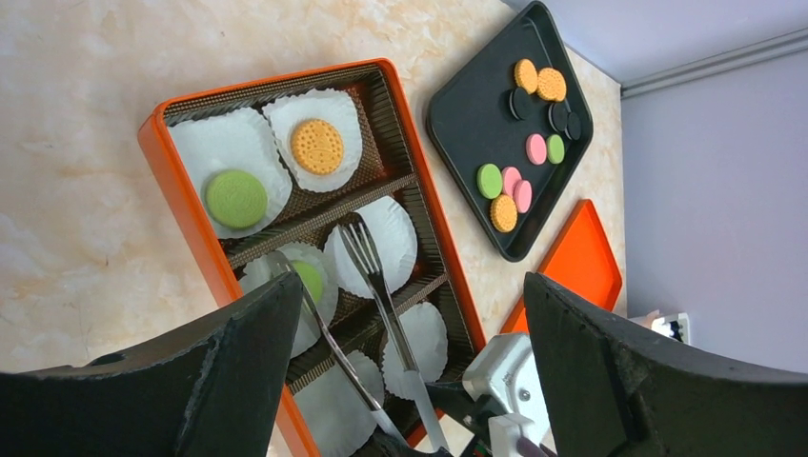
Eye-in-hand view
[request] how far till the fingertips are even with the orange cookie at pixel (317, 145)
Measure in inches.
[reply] 7.9 in
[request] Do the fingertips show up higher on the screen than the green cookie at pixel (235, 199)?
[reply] No
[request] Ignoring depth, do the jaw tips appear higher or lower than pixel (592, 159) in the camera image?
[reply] Lower
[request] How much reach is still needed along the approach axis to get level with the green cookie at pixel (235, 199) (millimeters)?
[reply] 132 mm
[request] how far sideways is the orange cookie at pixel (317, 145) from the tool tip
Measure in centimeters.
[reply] 8.0 cm left
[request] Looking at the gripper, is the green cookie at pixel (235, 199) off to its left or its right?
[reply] Left
